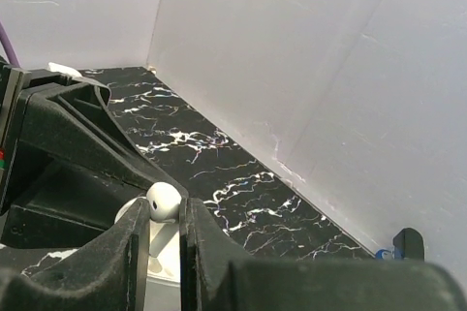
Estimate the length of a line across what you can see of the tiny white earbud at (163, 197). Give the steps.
Physical size ≈ 1.5 cm
Edge pixels: (161, 182), (167, 220)
Size in pixels = √((167 − 161)² + (220 − 182)²) = 38 px
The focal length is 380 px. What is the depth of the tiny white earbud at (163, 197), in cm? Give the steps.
Distance = focal length × physical size ÷ size in pixels = 380 × 1.5 ÷ 38 = 15.0 cm
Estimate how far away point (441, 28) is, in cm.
44.2
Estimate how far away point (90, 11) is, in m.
0.697
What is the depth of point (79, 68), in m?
0.753
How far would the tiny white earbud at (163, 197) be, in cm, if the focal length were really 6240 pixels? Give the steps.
Distance = focal length × physical size ÷ size in pixels = 6240 × 1.5 ÷ 38 = 246.3 cm
